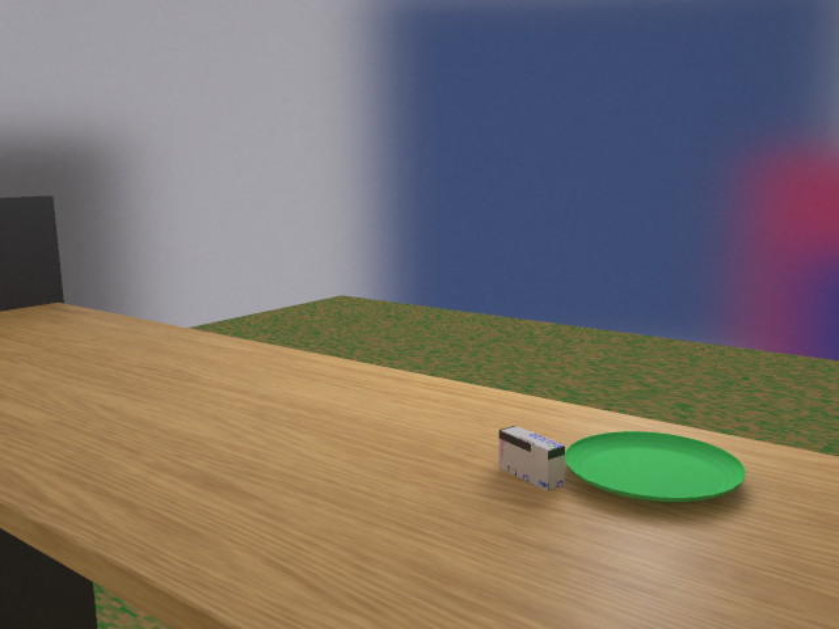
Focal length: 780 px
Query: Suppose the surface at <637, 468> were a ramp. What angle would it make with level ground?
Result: 0°
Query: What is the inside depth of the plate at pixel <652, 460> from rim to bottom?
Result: 1 centimetre
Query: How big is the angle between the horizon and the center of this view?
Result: 11°
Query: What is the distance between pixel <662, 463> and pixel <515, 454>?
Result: 15 centimetres
